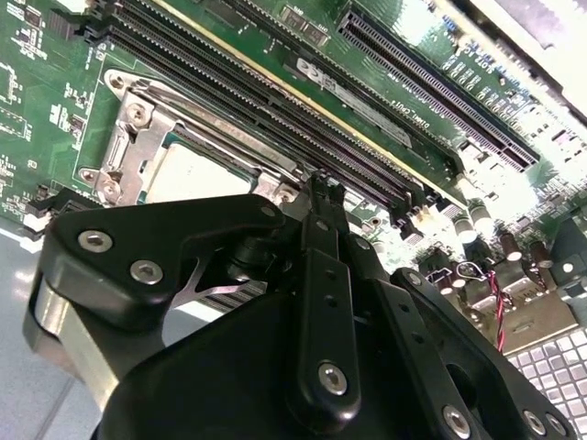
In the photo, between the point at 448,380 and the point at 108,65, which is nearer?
the point at 448,380

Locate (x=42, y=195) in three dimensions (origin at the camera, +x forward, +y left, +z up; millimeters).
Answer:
(186, 129, 11)

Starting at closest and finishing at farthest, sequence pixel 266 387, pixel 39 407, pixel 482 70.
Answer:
pixel 266 387, pixel 482 70, pixel 39 407

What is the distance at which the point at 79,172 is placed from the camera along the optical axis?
6.79 inches

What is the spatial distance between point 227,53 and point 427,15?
0.068 m

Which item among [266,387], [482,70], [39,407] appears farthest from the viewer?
[39,407]

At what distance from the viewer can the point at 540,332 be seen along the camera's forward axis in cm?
16.5

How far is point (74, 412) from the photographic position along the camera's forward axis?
0.169 meters

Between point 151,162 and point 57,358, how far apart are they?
0.311 ft

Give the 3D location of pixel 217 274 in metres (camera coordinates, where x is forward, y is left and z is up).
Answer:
(0.108, 0.022, -0.017)

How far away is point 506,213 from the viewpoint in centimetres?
16.3

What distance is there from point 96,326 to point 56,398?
13.8 cm

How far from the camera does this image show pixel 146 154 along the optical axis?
15.4cm

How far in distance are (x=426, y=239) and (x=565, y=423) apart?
0.105 m

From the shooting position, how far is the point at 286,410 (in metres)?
0.063

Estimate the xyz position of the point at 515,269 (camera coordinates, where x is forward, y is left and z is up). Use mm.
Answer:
(172, -107, -25)

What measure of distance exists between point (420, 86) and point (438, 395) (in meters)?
0.094

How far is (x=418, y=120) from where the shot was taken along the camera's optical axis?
13.9 cm

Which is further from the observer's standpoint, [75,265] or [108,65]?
[108,65]

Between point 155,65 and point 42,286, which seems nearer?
point 42,286

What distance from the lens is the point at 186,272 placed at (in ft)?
0.313

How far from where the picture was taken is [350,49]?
0.408 feet

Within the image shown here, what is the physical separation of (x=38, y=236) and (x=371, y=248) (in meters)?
0.167
